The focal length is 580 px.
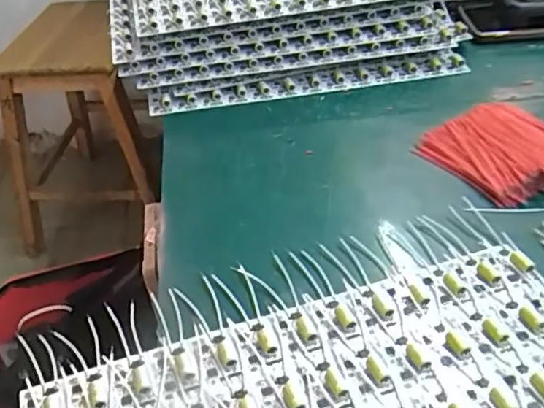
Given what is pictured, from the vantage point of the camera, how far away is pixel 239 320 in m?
0.324

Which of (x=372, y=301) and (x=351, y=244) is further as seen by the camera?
(x=351, y=244)

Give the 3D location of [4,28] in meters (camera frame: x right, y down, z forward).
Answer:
(-0.704, -0.463, 1.455)

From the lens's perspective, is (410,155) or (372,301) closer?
(372,301)

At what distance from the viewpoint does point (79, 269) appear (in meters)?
0.718

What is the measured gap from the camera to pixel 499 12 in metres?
0.593

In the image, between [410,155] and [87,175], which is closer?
[410,155]

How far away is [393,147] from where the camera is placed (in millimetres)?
449

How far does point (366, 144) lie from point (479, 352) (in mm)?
195

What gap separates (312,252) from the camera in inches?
14.45

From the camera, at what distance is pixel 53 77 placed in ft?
3.591

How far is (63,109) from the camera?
159.9 cm

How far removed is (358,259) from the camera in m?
0.363

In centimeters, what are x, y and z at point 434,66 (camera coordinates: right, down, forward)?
(14.6, -12.5, 53.6)

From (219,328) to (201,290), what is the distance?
0.031 m

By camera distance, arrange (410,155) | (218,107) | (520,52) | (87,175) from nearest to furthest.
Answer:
(410,155), (218,107), (520,52), (87,175)

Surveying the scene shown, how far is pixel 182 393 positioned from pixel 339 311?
97mm

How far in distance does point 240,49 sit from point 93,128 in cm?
120.5

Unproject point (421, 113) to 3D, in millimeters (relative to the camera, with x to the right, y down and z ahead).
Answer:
(122, -74, 487)

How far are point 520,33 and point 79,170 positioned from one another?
1.416 m

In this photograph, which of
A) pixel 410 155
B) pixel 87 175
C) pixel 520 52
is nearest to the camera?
pixel 410 155

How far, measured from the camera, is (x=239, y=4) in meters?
0.536

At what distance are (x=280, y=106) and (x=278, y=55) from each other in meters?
0.048
